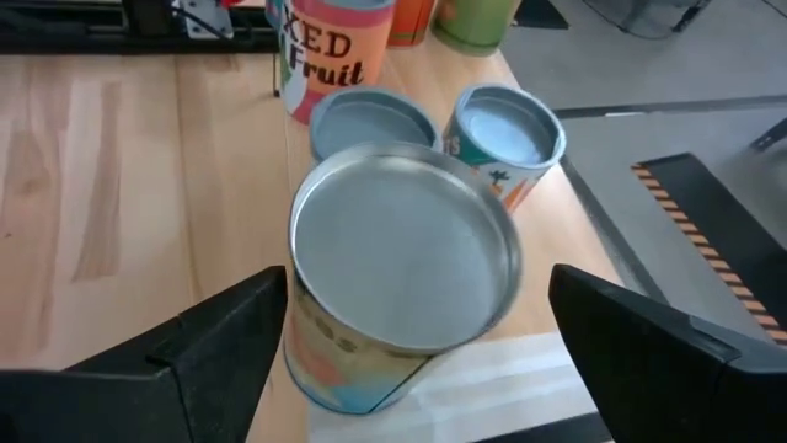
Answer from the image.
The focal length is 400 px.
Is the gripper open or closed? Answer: The gripper is open, with its two fingers spread apart.
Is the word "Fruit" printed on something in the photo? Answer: Yes, the word "Fruit" is printed on one of the cans.
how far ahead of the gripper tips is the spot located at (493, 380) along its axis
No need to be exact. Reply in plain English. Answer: The approach-axis offset between the TCP and the spot located at (493, 380) is 6 cm.
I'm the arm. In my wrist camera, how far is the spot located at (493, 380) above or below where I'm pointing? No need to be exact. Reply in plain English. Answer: From the hand camera's perspective, the spot located at (493, 380) is offset from the gripper centerline by 8 cm down.
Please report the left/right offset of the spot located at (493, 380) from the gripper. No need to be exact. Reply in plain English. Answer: The lateral shift required before the jaws line up with the spot located at (493, 380) is 4 cm right.
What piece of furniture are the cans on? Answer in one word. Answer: Table
